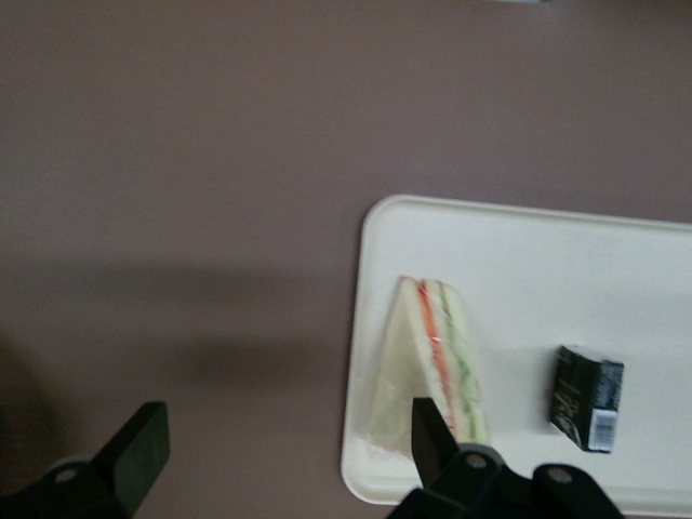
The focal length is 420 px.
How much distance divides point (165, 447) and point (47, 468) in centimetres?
29.9

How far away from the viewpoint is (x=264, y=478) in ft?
1.192

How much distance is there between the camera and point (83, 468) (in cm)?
10.3

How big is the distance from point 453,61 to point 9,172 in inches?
14.80

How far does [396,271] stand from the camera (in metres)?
0.358

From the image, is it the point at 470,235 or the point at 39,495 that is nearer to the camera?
the point at 39,495

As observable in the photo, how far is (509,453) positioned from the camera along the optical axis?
1.226ft

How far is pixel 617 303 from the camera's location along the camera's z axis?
1.218 feet

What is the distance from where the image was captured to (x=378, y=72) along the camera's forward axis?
1.149 ft

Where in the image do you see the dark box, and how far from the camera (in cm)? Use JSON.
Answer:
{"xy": [586, 396], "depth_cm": 32.3}

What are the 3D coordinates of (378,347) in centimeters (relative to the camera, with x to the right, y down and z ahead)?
(2.6, 7.1, 36.2)

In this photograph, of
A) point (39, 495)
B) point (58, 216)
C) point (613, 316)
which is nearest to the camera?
point (39, 495)

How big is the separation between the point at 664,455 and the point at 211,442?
0.409m

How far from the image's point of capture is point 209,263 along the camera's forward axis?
0.350m

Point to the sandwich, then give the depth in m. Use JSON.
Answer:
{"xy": [433, 363], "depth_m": 0.297}

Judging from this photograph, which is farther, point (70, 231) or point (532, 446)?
point (532, 446)

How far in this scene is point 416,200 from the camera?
1.162 feet

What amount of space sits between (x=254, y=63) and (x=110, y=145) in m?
0.135

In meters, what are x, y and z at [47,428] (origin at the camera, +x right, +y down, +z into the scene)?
(-0.252, 0.137, 0.349)
